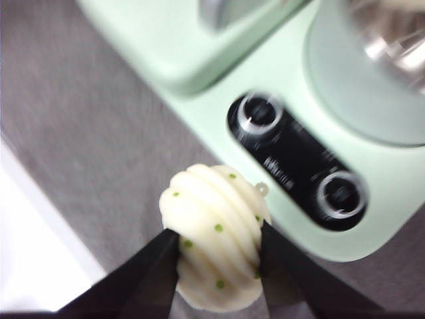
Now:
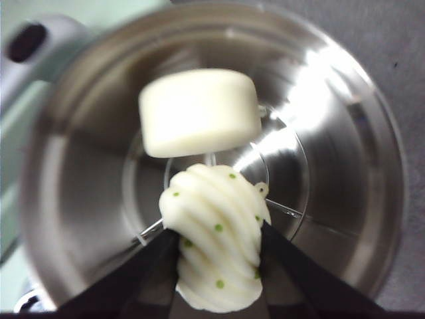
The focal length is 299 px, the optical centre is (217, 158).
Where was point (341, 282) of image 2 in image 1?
on the gripper
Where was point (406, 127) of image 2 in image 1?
out of view
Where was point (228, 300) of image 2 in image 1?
moved
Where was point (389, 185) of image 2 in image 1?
out of view
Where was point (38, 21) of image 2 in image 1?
out of view
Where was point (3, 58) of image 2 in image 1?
out of view
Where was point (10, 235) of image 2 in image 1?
[231, 59]
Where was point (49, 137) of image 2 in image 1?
out of view
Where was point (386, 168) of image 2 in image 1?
out of view
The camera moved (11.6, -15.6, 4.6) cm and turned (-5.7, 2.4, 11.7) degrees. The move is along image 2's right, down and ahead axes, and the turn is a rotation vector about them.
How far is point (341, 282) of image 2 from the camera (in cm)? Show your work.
Match in image 1: it moves with the camera, so can't triangulate
Estimated depth ~ 7.7 cm
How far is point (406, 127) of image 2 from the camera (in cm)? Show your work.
Match in image 1: out of view, so can't triangulate
Estimated depth ~ 26.2 cm
